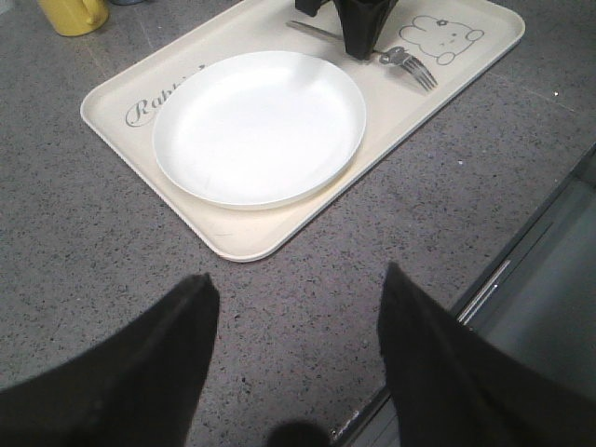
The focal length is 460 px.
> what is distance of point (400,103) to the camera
41.1 cm
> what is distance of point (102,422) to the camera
6.6 cm
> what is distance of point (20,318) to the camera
32.9 cm
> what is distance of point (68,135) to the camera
43.8 cm
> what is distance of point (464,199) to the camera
34.7 cm
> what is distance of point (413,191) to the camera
35.7 cm
